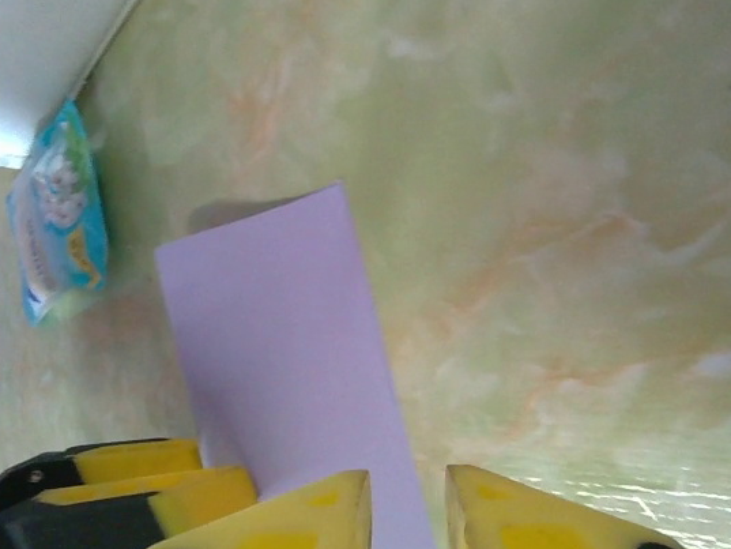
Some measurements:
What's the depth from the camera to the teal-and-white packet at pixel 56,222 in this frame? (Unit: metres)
0.271
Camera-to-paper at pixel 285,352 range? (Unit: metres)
0.192
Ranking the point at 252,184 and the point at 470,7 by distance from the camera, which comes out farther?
point at 252,184
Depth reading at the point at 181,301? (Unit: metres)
0.225
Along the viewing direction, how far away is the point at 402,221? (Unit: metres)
0.152
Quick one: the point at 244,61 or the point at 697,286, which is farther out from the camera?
point at 244,61
